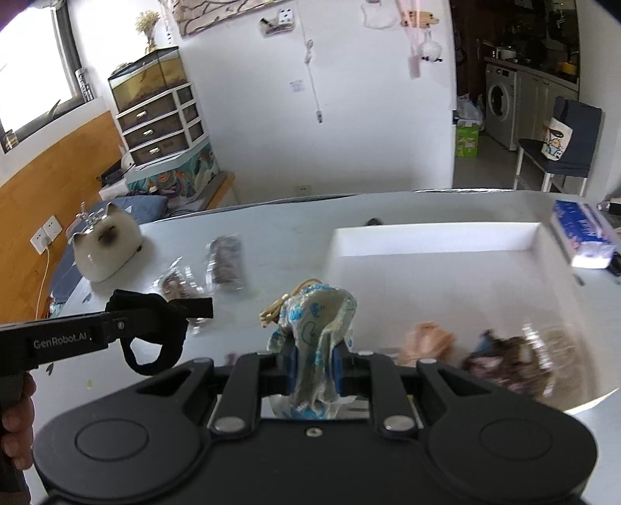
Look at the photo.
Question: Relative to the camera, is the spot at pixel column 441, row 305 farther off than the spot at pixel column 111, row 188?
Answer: No

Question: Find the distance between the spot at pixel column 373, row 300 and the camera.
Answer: Its depth is about 14.3 in.

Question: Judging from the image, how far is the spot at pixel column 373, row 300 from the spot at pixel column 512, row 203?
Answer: It comes to 14.3 in.

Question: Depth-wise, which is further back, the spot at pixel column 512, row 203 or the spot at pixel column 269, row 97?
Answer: Looks like the spot at pixel column 269, row 97.

